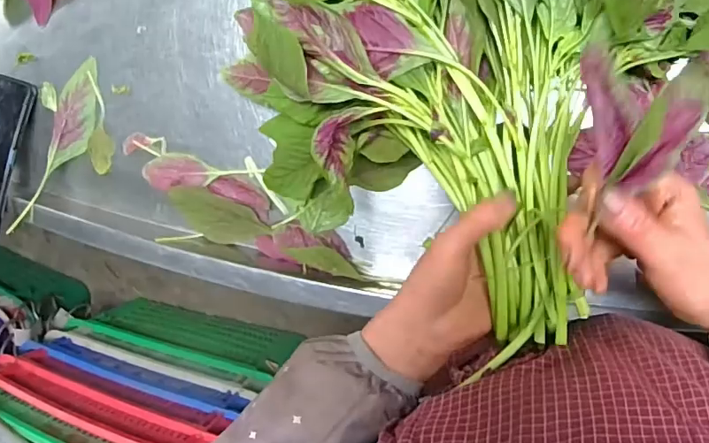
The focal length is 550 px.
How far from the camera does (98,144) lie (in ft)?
1.580

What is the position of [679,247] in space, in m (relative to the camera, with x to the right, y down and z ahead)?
(0.161, 0.019, 0.238)

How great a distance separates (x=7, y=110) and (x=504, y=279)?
0.501 m

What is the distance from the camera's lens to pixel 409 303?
332mm

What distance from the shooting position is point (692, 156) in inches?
14.62

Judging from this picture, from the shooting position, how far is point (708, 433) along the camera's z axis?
199 millimetres

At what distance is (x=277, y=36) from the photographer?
0.332 metres

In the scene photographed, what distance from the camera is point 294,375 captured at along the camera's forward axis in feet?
1.083

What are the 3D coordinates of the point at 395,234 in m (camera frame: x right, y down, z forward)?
(0.033, 0.011, 0.445)

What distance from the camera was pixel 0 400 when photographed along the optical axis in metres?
0.779

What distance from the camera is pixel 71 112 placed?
471 millimetres

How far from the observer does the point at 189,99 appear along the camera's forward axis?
0.454m

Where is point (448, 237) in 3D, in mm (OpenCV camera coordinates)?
(54, 9, 311)
